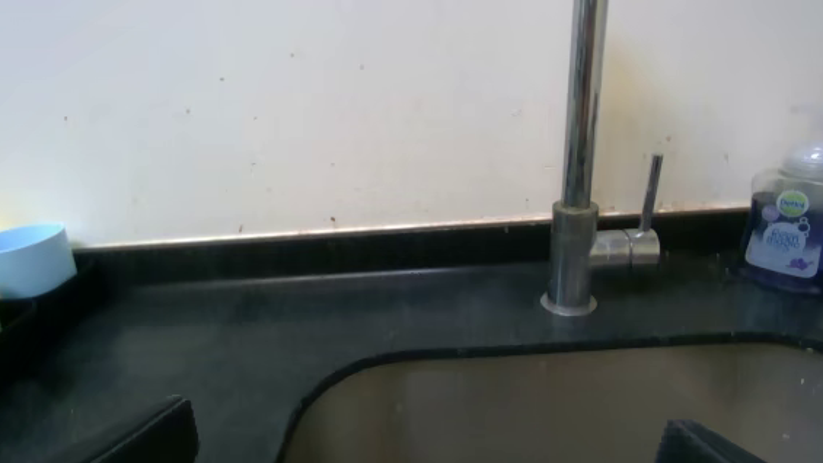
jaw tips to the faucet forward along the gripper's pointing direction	0.288 metres
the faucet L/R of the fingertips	right
